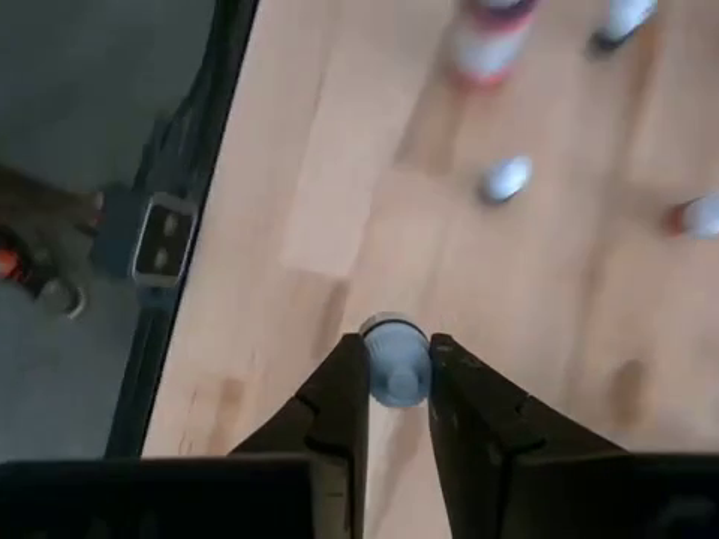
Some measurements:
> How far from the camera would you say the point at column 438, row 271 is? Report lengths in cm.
26.8 centimetres
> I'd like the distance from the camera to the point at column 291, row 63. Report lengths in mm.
280 millimetres
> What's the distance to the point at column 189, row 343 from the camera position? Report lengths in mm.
279 millimetres
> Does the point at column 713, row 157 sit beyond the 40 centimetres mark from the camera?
Nope
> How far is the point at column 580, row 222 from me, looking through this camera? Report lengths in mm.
261 millimetres
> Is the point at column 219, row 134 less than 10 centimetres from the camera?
Nope
